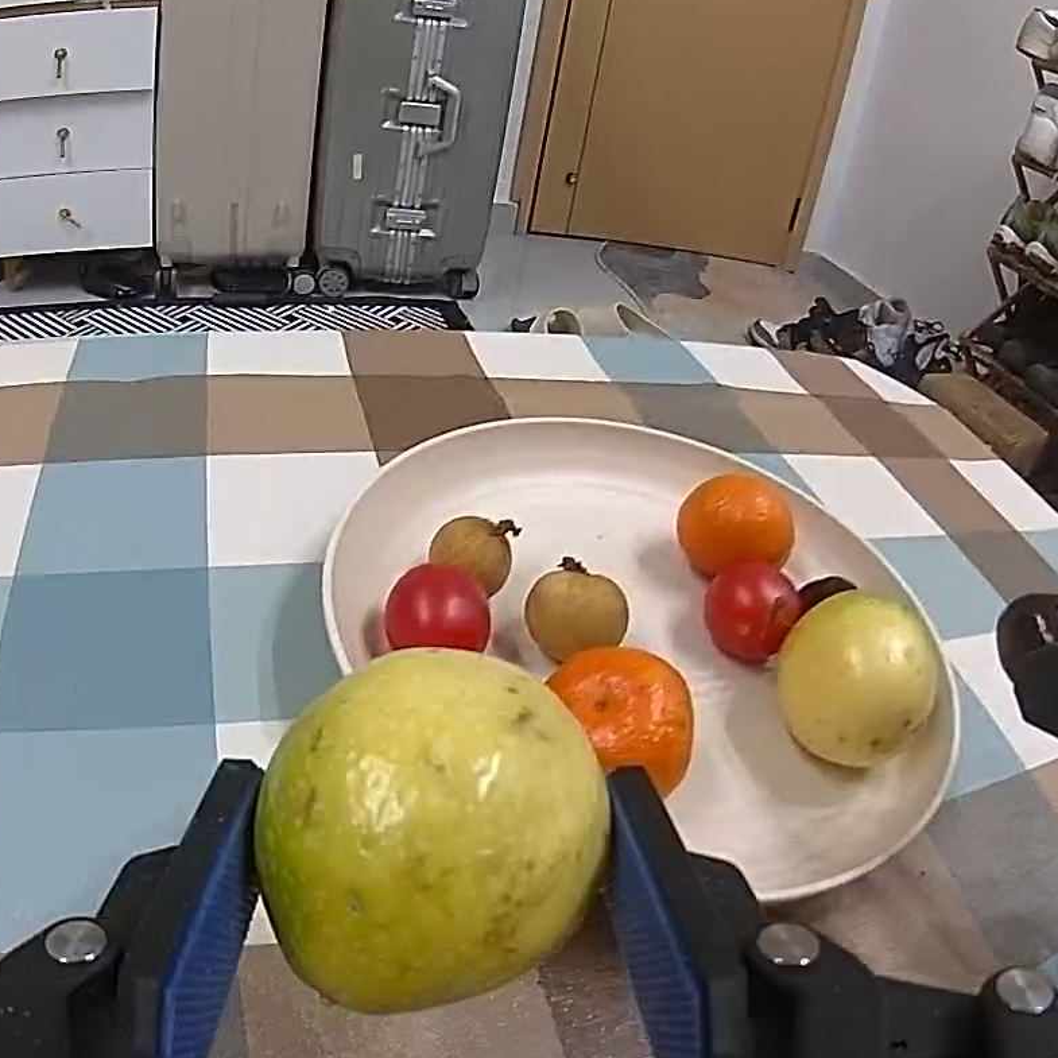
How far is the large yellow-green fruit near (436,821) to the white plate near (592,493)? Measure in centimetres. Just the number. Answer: 23.0
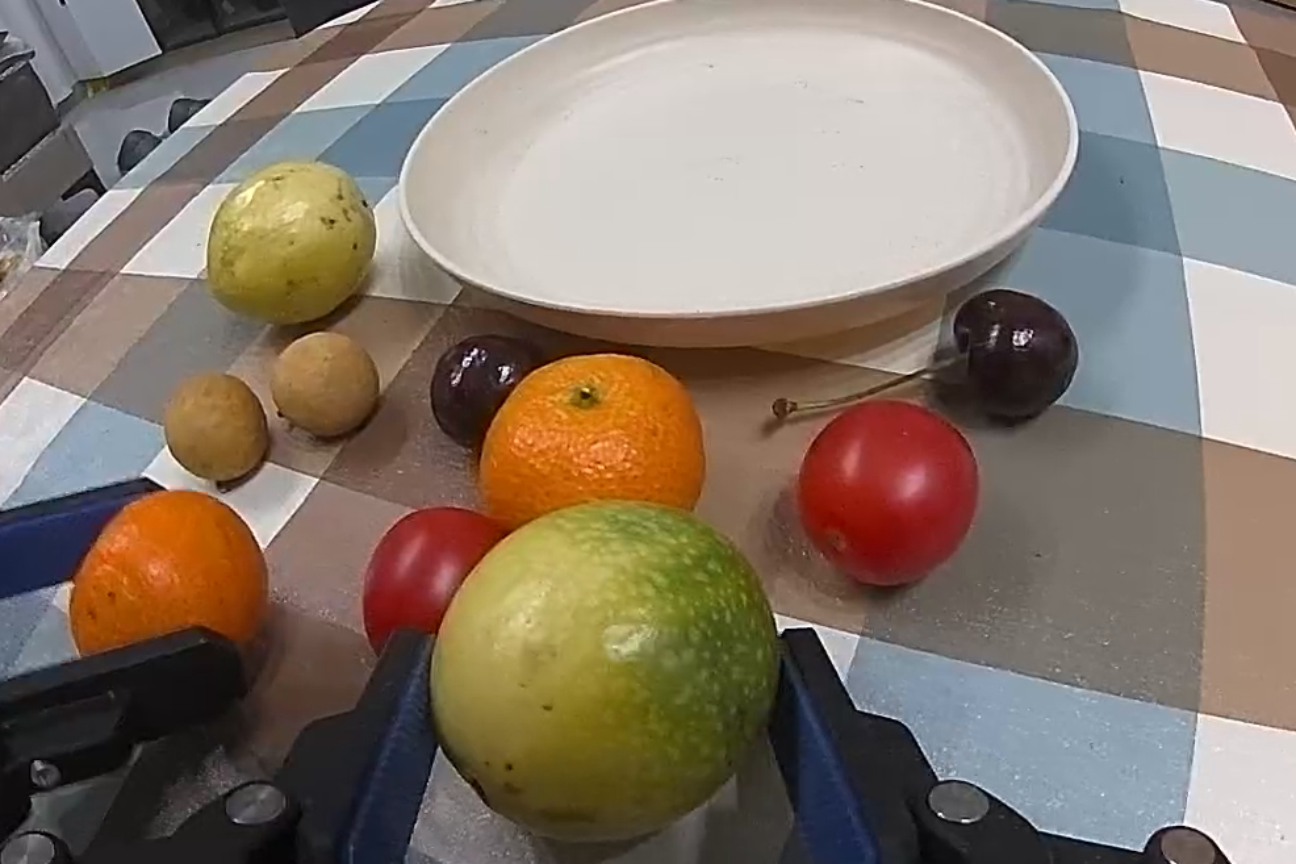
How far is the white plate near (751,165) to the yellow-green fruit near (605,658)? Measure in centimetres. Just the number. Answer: 18.2
